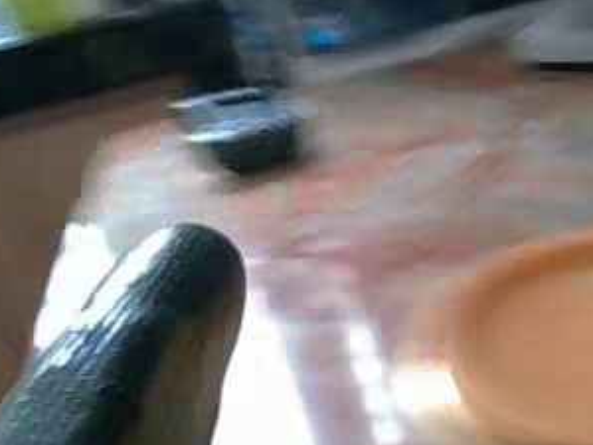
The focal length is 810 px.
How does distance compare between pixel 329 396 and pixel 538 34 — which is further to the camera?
pixel 538 34

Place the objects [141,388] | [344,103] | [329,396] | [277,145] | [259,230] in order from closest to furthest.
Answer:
[141,388]
[329,396]
[259,230]
[277,145]
[344,103]

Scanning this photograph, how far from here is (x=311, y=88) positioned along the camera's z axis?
0.884 m

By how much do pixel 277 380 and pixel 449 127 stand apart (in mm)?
352

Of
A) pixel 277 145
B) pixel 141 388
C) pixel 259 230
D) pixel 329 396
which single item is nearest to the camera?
pixel 141 388

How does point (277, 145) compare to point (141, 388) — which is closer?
point (141, 388)

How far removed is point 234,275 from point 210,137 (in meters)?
0.552

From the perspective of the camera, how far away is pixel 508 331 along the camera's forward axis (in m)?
0.269

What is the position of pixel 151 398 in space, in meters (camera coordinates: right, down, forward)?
(-0.012, 0.015, 0.073)

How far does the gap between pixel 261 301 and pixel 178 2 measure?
0.756 meters

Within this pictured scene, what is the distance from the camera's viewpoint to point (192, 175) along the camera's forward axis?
2.194 ft

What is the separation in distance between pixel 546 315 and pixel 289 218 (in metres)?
0.275

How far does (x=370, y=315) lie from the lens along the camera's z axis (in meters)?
0.385

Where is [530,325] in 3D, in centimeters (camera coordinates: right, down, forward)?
(8.0, 3.5, 27.0)

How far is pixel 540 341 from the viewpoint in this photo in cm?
26.2

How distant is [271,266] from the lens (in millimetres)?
465

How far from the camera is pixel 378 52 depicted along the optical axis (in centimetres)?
100.4

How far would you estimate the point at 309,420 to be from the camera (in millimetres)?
316

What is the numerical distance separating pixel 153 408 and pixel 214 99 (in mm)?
694

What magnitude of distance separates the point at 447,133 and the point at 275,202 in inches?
6.26

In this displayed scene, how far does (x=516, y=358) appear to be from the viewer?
257mm

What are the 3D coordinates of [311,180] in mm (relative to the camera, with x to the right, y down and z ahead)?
(12, -30, 592)

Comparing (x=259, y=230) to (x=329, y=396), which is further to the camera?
(x=259, y=230)
